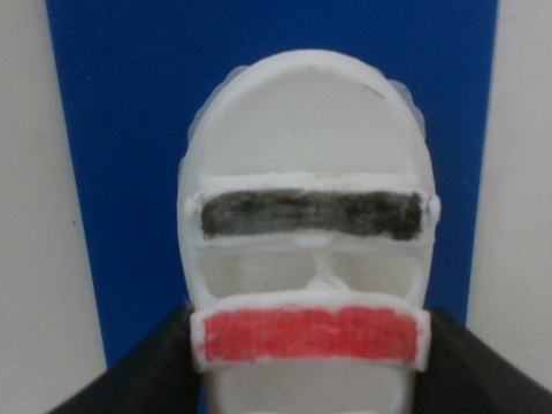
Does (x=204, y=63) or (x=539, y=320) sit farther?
(x=539, y=320)

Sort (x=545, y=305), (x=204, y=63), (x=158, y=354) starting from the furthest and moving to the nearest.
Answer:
(x=545, y=305) → (x=204, y=63) → (x=158, y=354)

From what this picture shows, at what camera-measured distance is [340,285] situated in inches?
3.83

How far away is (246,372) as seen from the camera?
9.8 cm

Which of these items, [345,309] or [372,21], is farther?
[372,21]

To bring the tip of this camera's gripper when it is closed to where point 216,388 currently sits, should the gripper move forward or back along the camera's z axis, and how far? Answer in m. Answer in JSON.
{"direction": "back", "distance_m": 0.021}

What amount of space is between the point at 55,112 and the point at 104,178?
1.8 centimetres

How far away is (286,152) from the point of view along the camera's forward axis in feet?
0.328

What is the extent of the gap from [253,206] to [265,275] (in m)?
0.014

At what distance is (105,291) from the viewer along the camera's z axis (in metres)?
0.128

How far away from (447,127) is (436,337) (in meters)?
0.056

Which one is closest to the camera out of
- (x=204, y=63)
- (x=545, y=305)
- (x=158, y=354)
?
(x=158, y=354)

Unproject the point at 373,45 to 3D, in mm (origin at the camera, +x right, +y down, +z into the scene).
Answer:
(23, -38, 122)

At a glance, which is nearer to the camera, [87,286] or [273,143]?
[273,143]

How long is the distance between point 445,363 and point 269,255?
39mm

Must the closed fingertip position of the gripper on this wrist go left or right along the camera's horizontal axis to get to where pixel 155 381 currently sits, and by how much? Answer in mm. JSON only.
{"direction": "left", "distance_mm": 25}

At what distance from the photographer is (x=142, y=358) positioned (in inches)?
3.54

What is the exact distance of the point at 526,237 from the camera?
148mm

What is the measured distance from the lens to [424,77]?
12.7cm

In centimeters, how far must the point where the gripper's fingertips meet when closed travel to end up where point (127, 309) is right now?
4.5

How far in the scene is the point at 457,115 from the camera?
0.132 metres

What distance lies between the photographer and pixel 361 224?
3.78 inches

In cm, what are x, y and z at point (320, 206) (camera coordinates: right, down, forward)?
(0.8, 0.0, 9.5)

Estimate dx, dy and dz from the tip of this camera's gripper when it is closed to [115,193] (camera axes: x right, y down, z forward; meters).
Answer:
(-0.043, -0.036, 0.003)

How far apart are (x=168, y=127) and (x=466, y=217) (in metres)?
0.083

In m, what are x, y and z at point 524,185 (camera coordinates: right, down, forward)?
(0.067, -0.006, 0.142)
